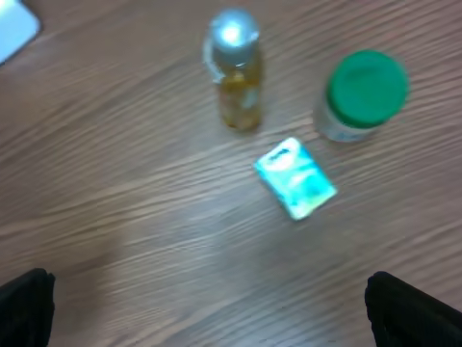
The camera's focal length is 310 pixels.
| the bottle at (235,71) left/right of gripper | right |
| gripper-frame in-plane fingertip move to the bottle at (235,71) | right 0.01 meters / up 0.04 meters |
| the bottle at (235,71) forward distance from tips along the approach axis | 0.16 meters |
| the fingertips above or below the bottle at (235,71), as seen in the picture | below |
